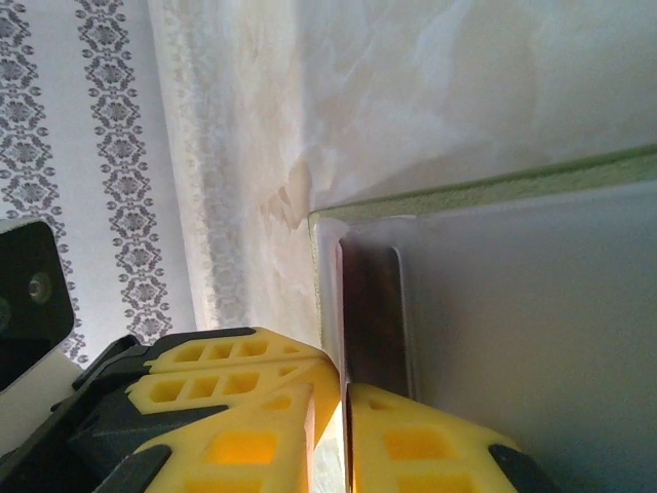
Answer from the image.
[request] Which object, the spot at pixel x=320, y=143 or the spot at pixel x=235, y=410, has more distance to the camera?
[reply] Seen from the camera, of the spot at pixel x=320, y=143 and the spot at pixel x=235, y=410 the further one is the spot at pixel x=320, y=143.
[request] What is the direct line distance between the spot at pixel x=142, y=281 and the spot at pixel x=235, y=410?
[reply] The real-world distance between the spot at pixel x=142, y=281 and the spot at pixel x=235, y=410 is approximately 66.6 centimetres.
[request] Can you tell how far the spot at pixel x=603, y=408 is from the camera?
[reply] The camera is separated from the spot at pixel x=603, y=408 by 6.1 centimetres.
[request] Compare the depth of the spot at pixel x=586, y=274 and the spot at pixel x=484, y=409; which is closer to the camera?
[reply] Checking the spot at pixel x=586, y=274 against the spot at pixel x=484, y=409, the one with less depth is the spot at pixel x=586, y=274.
